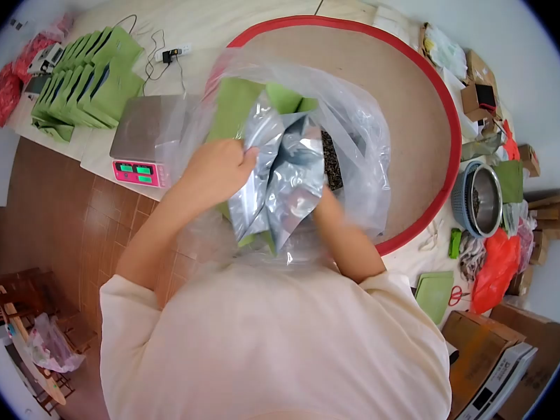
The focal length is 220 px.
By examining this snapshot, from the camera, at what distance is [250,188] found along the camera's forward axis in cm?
29.2

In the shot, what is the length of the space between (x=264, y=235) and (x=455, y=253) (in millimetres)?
855

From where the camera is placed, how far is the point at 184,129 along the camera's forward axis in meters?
0.35

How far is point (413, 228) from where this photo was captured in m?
0.59

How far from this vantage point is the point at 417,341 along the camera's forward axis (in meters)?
0.16

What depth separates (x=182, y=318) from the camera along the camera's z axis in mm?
202

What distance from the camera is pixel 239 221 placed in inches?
10.88

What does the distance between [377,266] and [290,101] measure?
10.71 inches

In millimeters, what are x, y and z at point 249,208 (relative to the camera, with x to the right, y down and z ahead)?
(-41, -2, 291)

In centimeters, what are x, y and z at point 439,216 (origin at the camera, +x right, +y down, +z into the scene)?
(62.6, 2.4, 67.7)

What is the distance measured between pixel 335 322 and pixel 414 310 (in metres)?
0.11

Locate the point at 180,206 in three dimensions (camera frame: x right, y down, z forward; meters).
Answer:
(-0.108, -0.004, 0.216)

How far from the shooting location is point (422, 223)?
23.03 inches

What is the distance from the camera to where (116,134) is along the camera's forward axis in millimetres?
524

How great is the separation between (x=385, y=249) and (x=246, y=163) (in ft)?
1.75

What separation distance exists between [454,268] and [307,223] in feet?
2.59

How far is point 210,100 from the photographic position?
14.10 inches
